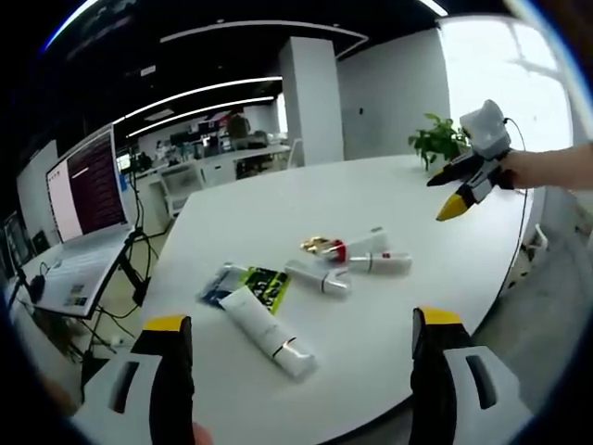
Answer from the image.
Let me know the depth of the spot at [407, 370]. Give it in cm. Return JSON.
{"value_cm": 16.9}
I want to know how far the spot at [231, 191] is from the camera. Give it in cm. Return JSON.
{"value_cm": 93.7}
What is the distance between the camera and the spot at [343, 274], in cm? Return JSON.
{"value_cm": 35.3}
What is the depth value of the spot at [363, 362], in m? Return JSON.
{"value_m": 0.197}
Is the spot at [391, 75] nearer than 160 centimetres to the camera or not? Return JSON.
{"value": false}
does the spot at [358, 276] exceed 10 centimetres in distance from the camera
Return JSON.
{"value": true}
